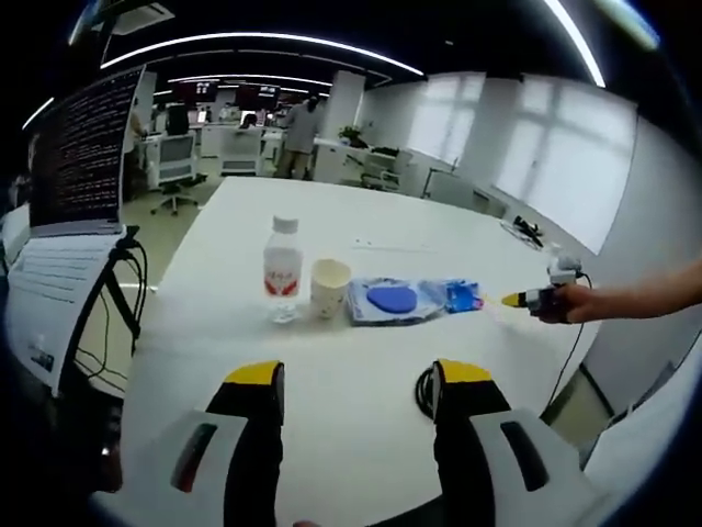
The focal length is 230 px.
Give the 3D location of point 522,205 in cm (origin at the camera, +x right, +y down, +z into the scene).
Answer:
(198.9, -68.8, 225.8)

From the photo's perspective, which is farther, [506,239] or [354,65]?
[354,65]

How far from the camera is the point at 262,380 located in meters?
0.084

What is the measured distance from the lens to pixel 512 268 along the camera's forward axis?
0.818 metres

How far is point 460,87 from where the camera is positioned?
9.413ft

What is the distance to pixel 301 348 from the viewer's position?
0.332m

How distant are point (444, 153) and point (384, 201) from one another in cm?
312.3

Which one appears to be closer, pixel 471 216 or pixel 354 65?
pixel 471 216

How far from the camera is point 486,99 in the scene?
2469 millimetres

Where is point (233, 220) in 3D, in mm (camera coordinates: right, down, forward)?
(-368, -125, 606)

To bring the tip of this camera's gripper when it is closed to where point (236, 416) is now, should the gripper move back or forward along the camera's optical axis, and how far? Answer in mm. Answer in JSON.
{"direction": "back", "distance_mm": 66}

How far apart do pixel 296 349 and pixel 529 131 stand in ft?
10.818

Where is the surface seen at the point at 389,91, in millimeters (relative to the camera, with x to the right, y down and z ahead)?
(807, -4402, 4799)

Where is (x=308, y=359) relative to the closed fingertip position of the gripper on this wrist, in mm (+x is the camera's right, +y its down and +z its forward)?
(-71, 93, 194)

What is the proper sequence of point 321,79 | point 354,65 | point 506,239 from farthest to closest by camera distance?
1. point 321,79
2. point 354,65
3. point 506,239

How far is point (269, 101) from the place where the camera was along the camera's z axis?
95.06 inches

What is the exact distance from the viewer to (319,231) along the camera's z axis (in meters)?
0.665

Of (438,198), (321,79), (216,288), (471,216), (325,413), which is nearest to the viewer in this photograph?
(325,413)

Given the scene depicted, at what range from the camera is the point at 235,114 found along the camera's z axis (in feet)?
14.095

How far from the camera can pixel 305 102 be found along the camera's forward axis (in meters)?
2.142

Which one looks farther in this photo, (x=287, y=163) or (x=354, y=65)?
(x=354, y=65)

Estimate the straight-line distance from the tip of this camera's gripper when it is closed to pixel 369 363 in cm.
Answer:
23.8

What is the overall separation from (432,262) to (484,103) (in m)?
3.453

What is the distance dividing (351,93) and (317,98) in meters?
3.395

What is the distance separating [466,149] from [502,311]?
3.329 meters

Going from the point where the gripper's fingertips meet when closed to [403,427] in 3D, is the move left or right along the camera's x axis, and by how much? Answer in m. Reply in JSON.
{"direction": "right", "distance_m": 0.063}

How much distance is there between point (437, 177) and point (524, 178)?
1503 mm
